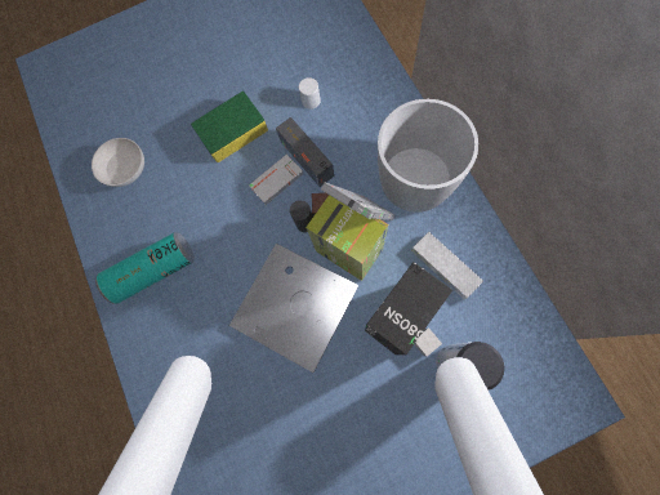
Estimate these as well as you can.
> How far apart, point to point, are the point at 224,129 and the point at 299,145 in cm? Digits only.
12.8
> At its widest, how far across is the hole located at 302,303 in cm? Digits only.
3.7
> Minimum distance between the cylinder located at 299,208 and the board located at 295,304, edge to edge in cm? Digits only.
3.6
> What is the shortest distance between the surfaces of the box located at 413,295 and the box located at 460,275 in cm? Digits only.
3.7
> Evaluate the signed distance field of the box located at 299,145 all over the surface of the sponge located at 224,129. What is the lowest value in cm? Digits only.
3.0
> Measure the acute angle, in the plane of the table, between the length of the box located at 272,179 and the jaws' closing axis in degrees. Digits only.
42
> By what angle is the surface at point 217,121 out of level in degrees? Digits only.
0
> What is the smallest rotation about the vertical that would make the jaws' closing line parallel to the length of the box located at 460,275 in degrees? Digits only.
46
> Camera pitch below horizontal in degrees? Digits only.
75
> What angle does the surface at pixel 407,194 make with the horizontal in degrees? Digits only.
87
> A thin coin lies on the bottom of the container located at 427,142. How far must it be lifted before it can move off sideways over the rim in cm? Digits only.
11.4
